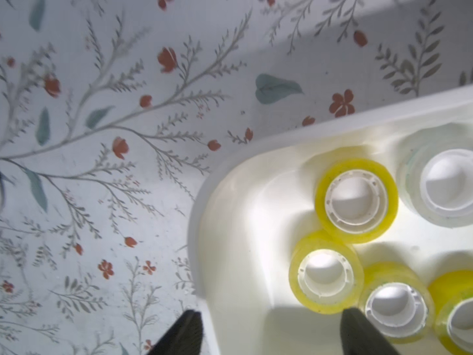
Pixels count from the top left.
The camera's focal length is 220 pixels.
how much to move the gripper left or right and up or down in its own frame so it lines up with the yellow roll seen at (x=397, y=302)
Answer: right: 9.2 cm; down: 4.7 cm
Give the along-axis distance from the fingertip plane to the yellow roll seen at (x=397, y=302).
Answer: 4.5 cm
